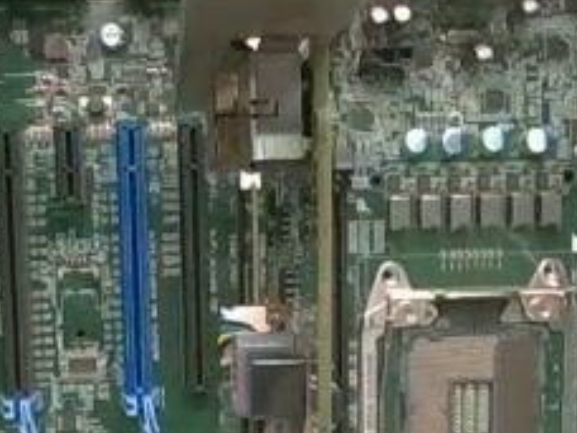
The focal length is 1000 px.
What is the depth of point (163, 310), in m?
0.342
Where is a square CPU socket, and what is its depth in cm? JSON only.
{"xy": [471, 383], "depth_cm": 34.9}
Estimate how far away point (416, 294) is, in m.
0.342
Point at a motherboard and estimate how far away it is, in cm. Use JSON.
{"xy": [62, 297], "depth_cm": 34.2}
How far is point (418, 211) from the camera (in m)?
0.340
